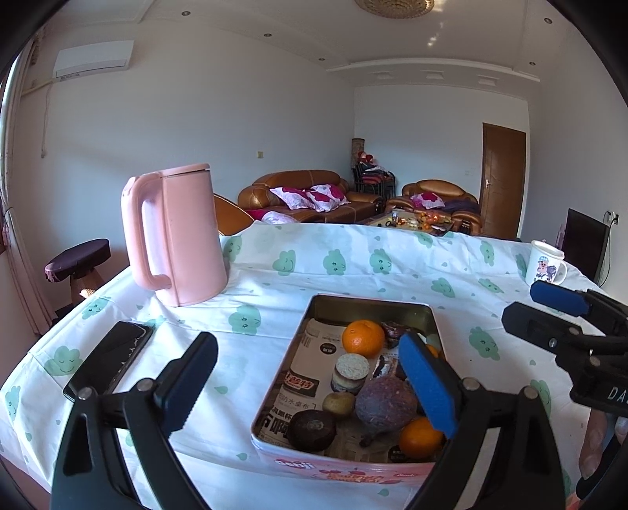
farther from lens, the point at <165, 290> or the point at <306, 369>	the point at <165, 290>
more distant of the point at <210, 306> / the point at <493, 240>	the point at <493, 240>
the point at <299, 257> distance to camera	18.5 inches
